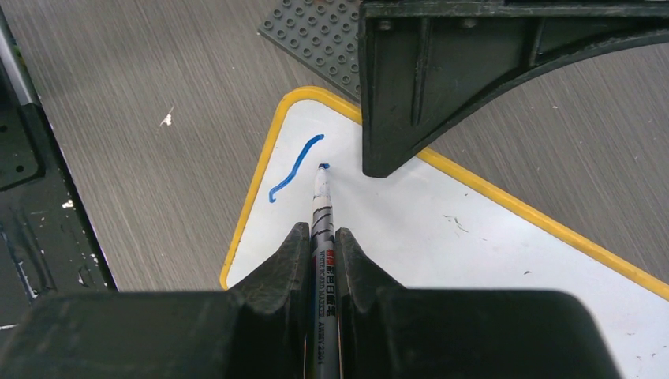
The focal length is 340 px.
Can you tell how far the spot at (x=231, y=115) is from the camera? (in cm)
33.9 centimetres

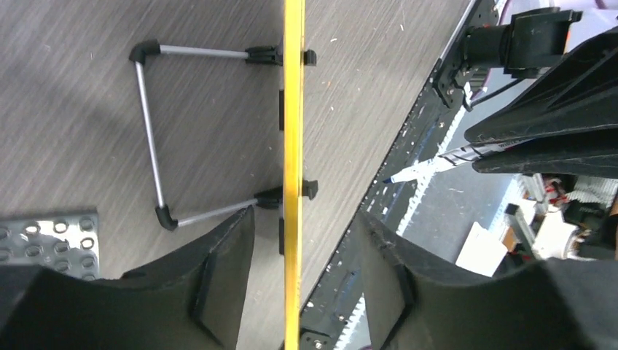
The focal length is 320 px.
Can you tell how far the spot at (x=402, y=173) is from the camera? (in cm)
19.7 centimetres

